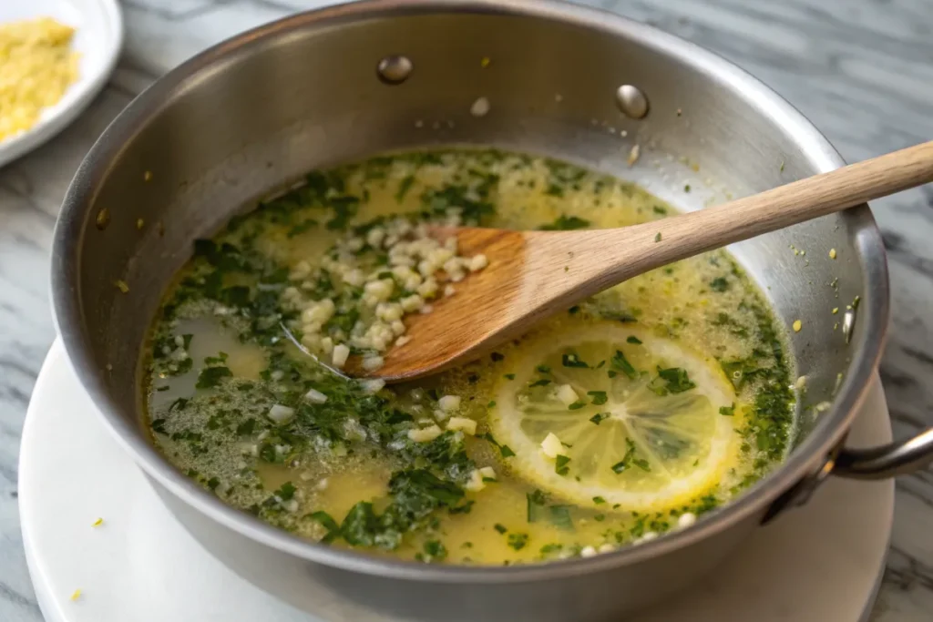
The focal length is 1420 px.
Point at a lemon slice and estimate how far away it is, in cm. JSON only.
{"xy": [617, 418], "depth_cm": 35.2}
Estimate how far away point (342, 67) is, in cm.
40.9
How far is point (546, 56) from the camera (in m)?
0.412
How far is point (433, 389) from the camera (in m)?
0.363
